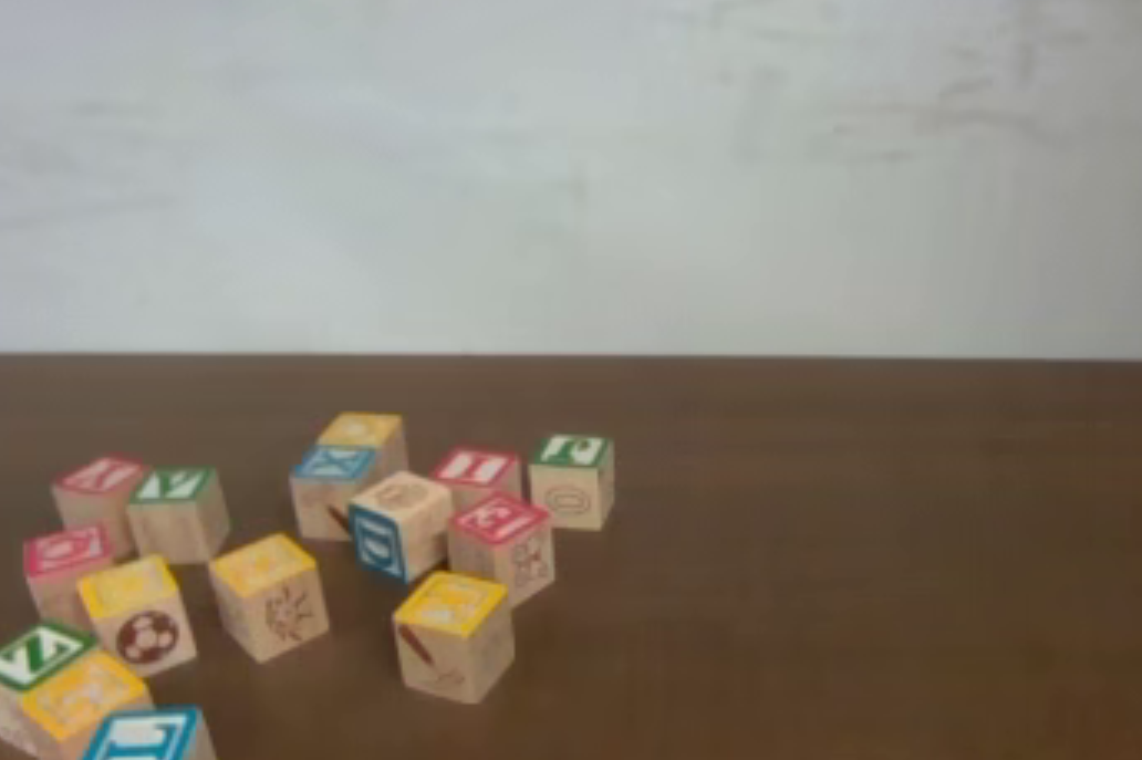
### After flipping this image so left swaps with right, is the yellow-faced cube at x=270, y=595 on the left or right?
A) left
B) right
B

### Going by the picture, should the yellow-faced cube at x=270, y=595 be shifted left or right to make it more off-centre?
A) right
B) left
B

